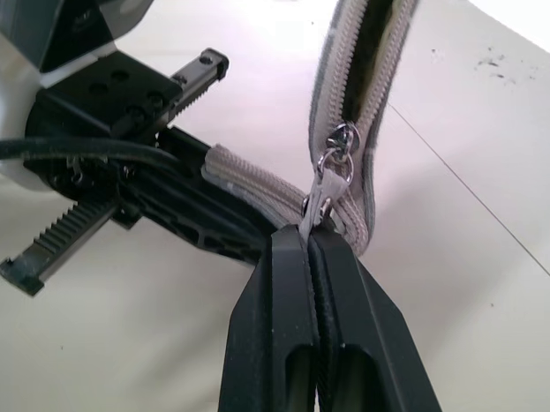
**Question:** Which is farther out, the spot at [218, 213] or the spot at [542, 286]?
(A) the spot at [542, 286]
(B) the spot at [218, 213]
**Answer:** A

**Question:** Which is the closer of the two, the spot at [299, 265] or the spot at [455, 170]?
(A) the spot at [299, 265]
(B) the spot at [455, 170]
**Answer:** A

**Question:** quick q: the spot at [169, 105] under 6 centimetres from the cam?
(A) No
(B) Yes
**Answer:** A

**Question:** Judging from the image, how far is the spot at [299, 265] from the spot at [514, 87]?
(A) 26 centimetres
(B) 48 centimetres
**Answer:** B

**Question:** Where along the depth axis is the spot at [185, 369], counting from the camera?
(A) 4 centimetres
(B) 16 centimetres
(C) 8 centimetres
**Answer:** B

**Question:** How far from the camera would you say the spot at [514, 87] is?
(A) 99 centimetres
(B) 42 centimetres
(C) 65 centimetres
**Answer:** B

